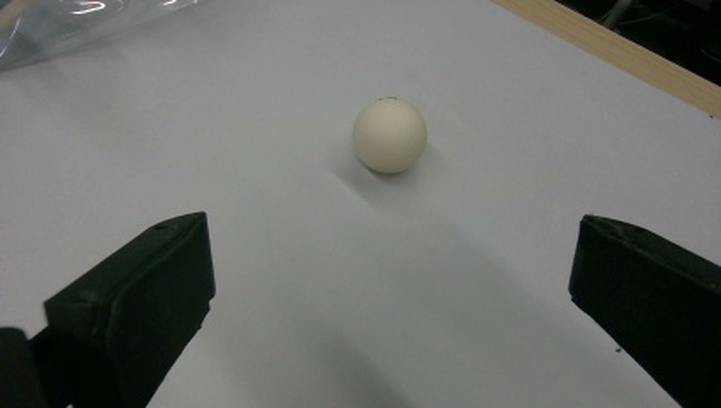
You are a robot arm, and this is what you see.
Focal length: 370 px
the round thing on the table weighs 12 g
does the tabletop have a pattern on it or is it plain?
mostly plain
In this picture, how far from the camera is the point at <638, 131>?
24.7 cm
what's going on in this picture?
a small cream-coloured ball sits on a white surface in front of two black gripper fingers, with some clear plastic and a wooden edge in the background.
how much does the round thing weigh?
12 g
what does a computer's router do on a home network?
it passes data between the devices at home and the internet.
Compute the depth of the point at <361, 311> in camera coordinates.
17.0 cm
I want the one farther from the camera, the point at <383, 221> or the point at <407, 381>.
the point at <383, 221>
Tell me the distance from the viewpoint to the ball at <388, 135>.
18.6 cm
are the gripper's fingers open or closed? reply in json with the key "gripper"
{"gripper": "open"}
